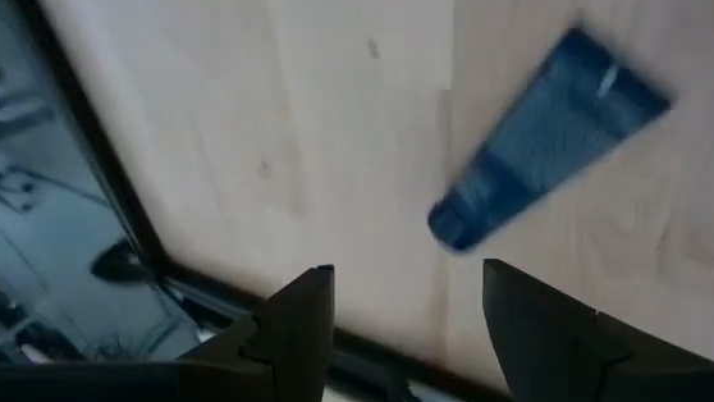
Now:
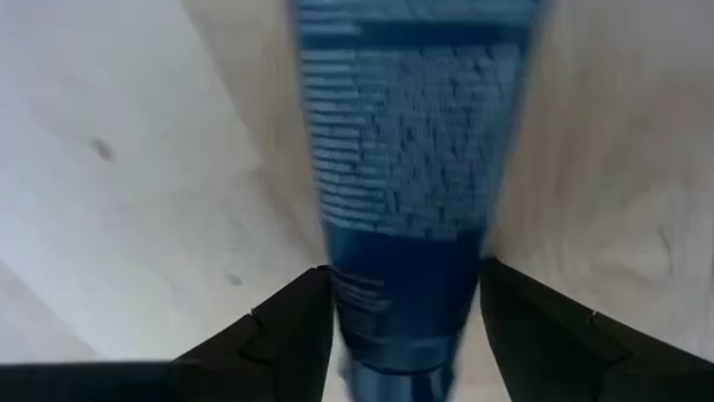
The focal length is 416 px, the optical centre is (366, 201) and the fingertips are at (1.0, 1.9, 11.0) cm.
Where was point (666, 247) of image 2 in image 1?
[637, 216]
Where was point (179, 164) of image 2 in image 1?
[405, 70]
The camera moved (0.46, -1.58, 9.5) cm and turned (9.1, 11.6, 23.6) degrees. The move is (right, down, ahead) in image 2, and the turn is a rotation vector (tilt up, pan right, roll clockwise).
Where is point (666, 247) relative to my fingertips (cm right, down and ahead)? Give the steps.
In image 1: (637, 216)
Lens distortion: small
With the camera's turn undone = (637, 216) rotated by (-9.1, -11.6, -23.6) degrees = (529, 193)
Shift in x = 529 - 666 = -137 px
Pixels from centre = 529 - 366 = 163 px
Depth = (focal length * move right - pixels from centre * move ahead) / shift = (416 * 0.46 - 163 * 9.5) / (-137) = (191.36 - 1548.5) / (-137) = -1357.14 / (-137) = 9.9 cm
Right of the camera = (x - centre x) * depth / focal length = (666 - 366) * 9.9 / 416 = 7.1 cm
Down from the camera = (y - centre y) * depth / focal length = (247 - 201) * 9.9 / 416 = 1.1 cm
Offset = (right, down, depth) - fingertips = (7.1, 1.1, 9.9) - (1.0, 1.9, 11.0) = (6.1, -0.8, -1.1) cm
Is that point where the fingertips would close? no
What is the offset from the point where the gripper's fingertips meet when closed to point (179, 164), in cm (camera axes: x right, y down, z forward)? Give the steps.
In image 1: (405, 70)
Lens distortion: small
With the camera's turn undone = (405, 70) rotated by (-9.1, -11.6, -23.6) degrees = (281, 149)
Shift in x = 281 - 179 = 102 px
Pixels from centre = 281 - 366 = -85 px
Depth = (focal length * move right - pixels from centre * move ahead) / shift = (416 * 0.46 - (-85) * 9.5) / 102 = (191.36 - (-807.5)) / 102 = 998.86 / 102 = 9.8 cm
Right of the camera = (x - centre x) * depth / focal length = (179 - 366) * 9.8 / 416 = -4.4 cm
Down from the camera = (y - centre y) * depth / focal length = (164 - 201) * 9.8 / 416 = -0.9 cm
Offset = (right, down, depth) - fingertips = (-4.4, -0.9, 9.8) - (1.0, 1.9, 11.0) = (-5.4, -2.8, -1.2) cm
Is that point where the fingertips would close? no
